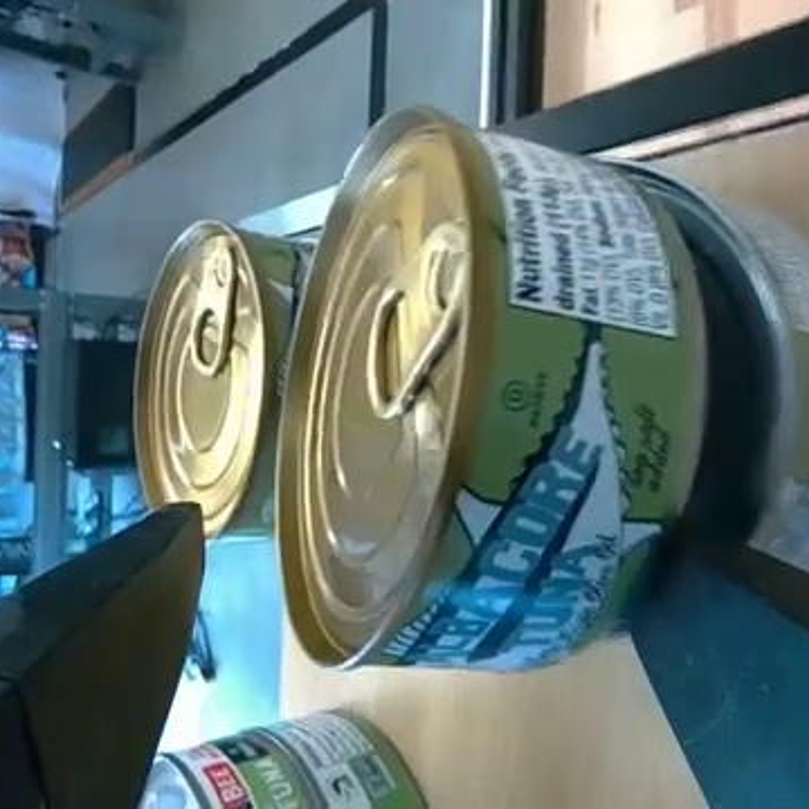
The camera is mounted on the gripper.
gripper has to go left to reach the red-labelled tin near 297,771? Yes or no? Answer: Yes
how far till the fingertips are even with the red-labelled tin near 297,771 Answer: ~68 mm
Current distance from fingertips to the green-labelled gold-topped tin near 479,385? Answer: ~32 mm
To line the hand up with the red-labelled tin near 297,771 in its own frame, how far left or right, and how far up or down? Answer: 25 mm to the left / 117 mm down
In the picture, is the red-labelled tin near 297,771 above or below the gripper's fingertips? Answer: Below
